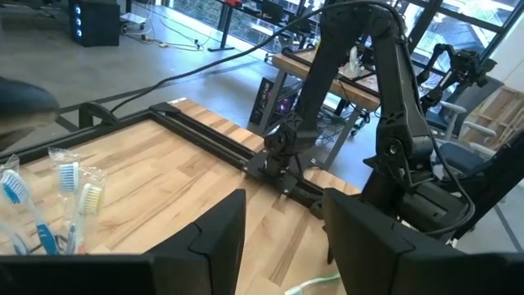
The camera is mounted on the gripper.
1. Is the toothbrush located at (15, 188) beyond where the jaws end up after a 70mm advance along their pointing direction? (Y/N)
Y
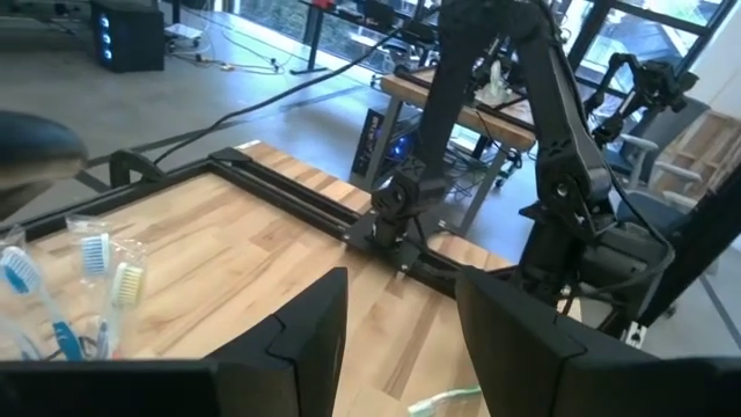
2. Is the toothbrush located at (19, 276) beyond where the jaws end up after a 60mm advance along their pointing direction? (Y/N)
Y
